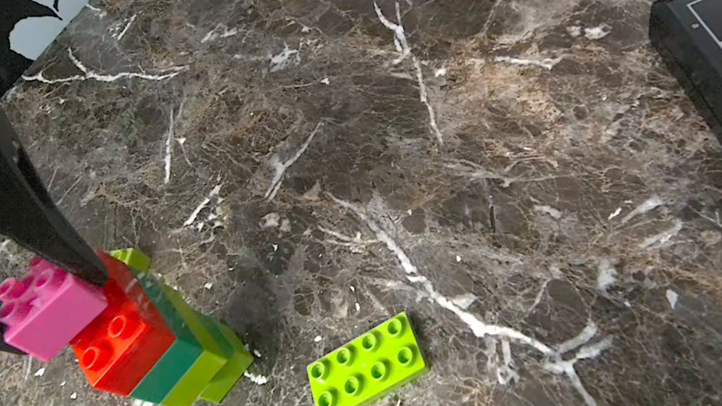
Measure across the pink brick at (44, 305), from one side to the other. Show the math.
Real size ≈ 3.4 cm
Edge pixels: (19, 280), (75, 337)
Size in the image = sqrt((75 - 19)^2 + (337 - 280)^2) = 80 px
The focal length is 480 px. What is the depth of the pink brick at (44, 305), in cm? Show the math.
Depth = focal length * real size / size in the image = 480 * 3.4 / 80 = 20.4 cm
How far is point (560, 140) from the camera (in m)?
0.296
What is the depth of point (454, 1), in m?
0.391
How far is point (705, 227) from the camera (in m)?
0.245
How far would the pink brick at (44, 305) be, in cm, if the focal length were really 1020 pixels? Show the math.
Depth = focal length * real size / size in the image = 1020 * 3.4 / 80 = 43.4 cm
